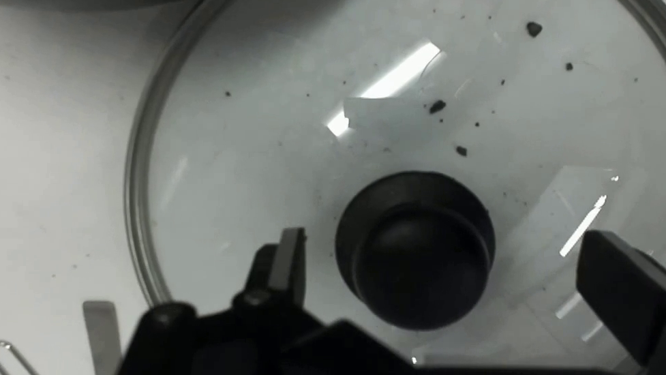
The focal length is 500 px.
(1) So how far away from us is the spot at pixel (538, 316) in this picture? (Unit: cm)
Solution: 23.2 cm.
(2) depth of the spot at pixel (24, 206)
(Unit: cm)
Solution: 24.1 cm.
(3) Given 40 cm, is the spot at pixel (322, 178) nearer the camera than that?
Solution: Yes.
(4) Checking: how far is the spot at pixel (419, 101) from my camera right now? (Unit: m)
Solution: 0.210 m.
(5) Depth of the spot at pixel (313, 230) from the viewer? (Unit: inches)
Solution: 9.1 in.
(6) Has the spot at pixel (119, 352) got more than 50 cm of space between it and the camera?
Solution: No.
